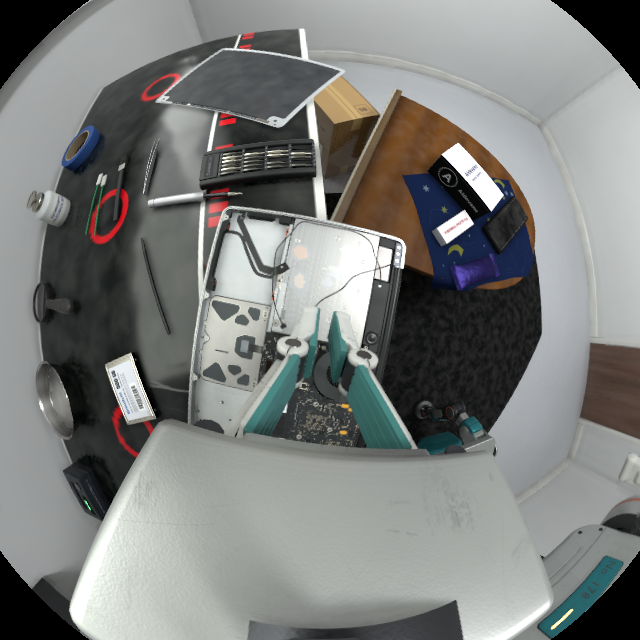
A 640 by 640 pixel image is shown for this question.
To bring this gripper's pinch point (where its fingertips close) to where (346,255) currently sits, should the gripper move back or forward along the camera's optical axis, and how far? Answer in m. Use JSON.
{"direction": "forward", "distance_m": 0.090}

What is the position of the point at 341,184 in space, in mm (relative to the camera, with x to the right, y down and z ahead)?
(105, -661, 1028)

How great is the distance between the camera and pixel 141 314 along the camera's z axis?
26.6 centimetres

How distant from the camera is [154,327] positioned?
0.268m

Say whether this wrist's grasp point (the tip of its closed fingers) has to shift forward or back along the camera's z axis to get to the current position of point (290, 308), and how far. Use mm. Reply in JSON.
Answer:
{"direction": "forward", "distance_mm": 87}

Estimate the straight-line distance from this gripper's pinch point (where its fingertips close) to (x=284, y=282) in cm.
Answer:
10.9

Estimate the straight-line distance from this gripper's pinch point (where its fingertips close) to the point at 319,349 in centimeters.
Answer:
10.2

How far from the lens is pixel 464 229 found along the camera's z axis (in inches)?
19.81

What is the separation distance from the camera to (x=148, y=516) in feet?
0.078

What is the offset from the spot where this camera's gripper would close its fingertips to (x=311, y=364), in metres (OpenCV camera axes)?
(-0.008, 0.016, -0.038)

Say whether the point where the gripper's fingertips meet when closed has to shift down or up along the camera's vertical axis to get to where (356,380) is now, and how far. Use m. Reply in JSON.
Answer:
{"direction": "down", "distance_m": 0.022}

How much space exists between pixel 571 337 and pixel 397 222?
2043mm

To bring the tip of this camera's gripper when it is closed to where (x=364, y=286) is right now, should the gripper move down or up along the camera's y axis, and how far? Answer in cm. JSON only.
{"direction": "up", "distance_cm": 4.7}

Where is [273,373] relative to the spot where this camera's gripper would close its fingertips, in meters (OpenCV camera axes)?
(-0.025, 0.016, -0.063)

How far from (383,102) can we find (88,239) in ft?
5.531

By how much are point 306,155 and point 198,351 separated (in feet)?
0.947

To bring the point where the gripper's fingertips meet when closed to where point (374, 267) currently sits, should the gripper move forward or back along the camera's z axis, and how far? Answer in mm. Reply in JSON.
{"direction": "forward", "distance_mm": 93}

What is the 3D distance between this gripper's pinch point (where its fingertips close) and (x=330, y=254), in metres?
0.122

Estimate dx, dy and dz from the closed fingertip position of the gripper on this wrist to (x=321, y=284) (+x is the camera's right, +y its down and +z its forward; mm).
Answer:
(-1, -49, 89)

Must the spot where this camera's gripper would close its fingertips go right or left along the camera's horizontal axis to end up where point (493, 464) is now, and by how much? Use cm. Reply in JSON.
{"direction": "right", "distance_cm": 4.7}
